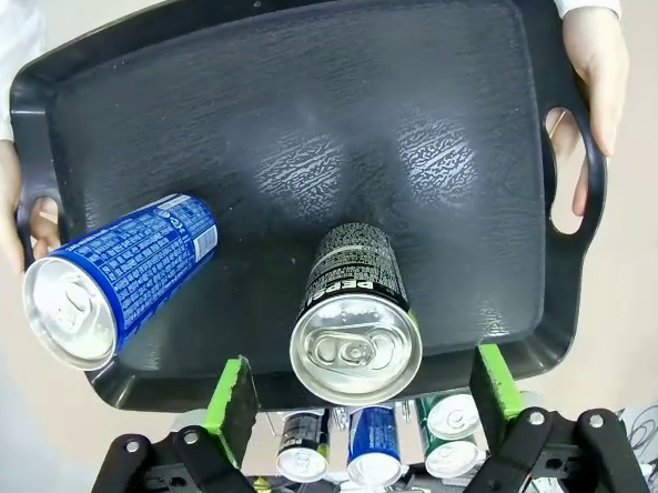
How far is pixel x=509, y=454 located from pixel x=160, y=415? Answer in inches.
My estimate is 21.7 inches.
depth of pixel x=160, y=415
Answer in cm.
Its depth is about 50.8 centimetres.
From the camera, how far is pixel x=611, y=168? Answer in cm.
I'd say 37.7 centimetres.
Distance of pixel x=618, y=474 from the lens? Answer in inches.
Somewhere near 2.5 inches.
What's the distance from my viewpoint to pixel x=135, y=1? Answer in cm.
Depth: 35.9 centimetres.
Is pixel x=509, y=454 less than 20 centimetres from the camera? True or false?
True
